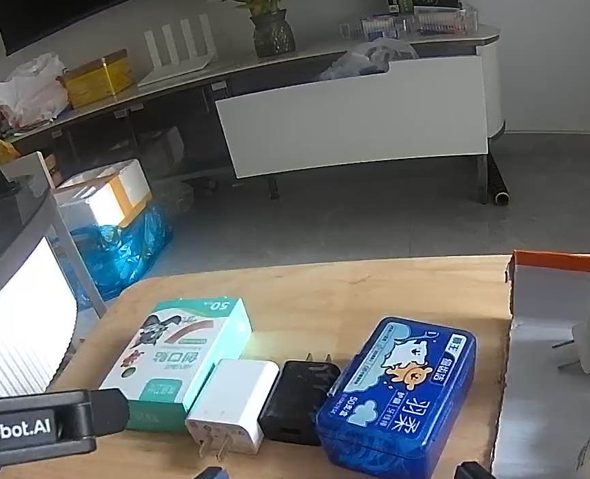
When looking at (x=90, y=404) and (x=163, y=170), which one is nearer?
(x=90, y=404)

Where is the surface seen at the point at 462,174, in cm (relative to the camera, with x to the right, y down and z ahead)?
(46.9, -19.9, 139.5)

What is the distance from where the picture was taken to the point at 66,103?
4.741 ft

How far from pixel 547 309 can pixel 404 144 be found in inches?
33.64

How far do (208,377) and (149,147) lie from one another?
1197 millimetres

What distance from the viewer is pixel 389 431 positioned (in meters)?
0.210

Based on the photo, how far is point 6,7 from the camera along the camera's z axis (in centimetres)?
146.0

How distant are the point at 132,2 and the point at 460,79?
1046 millimetres

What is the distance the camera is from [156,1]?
1.424m

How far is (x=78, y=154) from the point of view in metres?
1.436

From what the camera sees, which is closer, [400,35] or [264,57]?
[400,35]

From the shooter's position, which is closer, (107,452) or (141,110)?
(107,452)

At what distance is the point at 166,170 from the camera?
1.446m

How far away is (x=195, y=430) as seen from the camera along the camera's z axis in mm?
259

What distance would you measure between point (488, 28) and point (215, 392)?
1.211m

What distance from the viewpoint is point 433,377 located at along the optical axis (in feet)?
0.767

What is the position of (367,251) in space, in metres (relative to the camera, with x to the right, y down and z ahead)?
(0.165, 0.027, 1.152)

